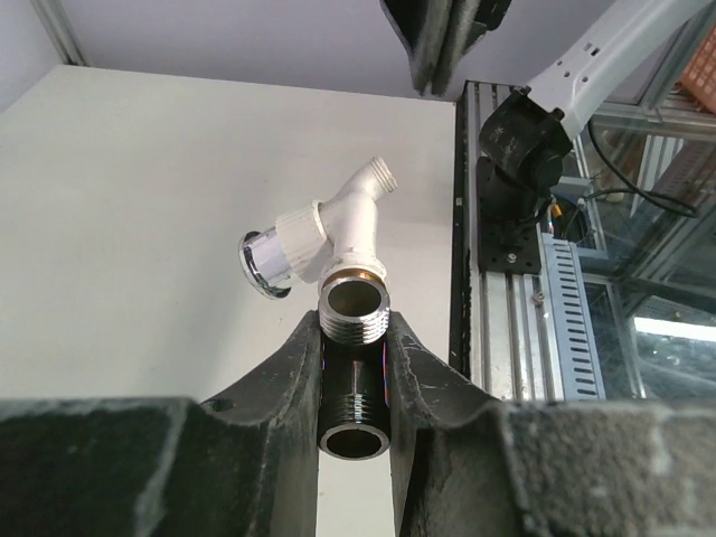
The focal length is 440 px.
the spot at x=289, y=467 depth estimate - 6.8 centimeters.
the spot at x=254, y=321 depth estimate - 45.7 centimeters.
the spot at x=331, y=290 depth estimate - 13.8 centimeters.
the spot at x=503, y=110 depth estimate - 45.6 centimeters.
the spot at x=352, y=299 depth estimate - 13.7 centimeters.
